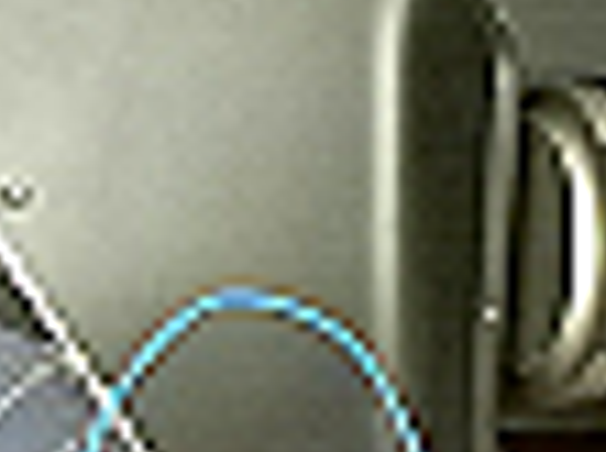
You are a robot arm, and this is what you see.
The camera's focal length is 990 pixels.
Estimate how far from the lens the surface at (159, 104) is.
approximately 39.1 centimeters
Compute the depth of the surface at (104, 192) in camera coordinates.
approximately 38.4 centimeters
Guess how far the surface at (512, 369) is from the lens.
approximately 38.9 centimeters
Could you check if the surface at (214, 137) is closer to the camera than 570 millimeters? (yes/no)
yes
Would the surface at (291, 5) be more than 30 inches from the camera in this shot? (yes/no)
no
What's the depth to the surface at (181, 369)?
approximately 38.5 centimeters
